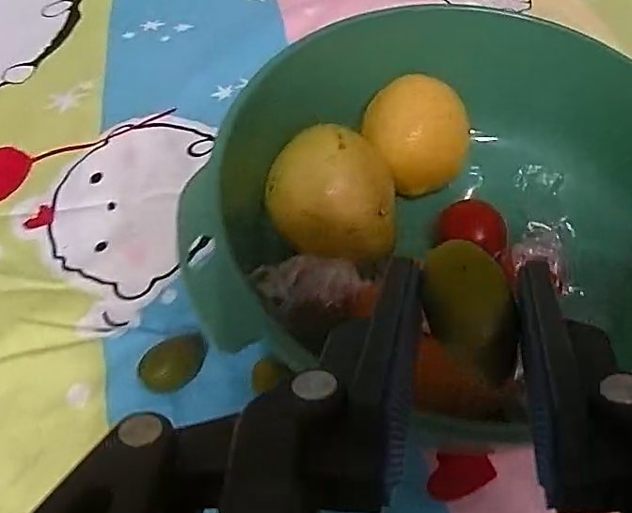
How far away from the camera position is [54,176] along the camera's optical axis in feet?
0.94

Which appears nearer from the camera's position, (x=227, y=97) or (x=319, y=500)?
(x=319, y=500)

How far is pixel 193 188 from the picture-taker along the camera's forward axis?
20.1 centimetres

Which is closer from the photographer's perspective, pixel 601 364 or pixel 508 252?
pixel 601 364

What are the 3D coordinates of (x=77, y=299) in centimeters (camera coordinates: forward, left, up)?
(24.9, 11.0, -2.4)

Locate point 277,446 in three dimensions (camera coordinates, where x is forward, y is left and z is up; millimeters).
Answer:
(76, 6, -26)

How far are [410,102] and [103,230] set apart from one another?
0.16m

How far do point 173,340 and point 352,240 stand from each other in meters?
0.08

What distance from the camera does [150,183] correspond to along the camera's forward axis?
11.23 inches

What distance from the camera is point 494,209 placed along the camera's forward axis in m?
0.25

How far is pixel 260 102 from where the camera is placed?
22.5 cm

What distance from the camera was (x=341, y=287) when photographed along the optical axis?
0.709 feet

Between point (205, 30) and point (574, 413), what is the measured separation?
34.2 centimetres

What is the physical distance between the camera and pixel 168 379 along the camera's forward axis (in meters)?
0.22

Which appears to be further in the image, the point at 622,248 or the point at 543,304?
the point at 622,248

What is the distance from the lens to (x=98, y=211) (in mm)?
275

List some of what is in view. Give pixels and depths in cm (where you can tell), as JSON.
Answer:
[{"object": "shiny red tomato", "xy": [475, 228]}, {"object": "small oblong green fruit", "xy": [463, 303], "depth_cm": 11.4}]

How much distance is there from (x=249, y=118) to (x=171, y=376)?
10.6 cm
